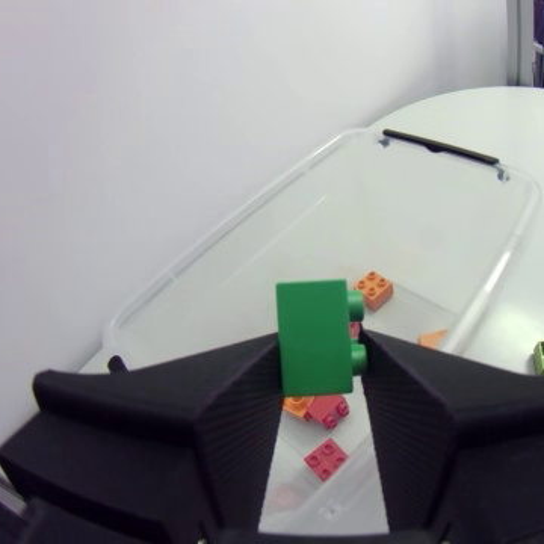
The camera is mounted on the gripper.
1. Should the operator aim the camera further left or right to frame the orange brick at pixel 374,284 in the middle?
Right
2. If they were exactly equal in size, which would fill less of the frame: the green brick at pixel 324,355 or the orange brick at pixel 374,284?
The orange brick
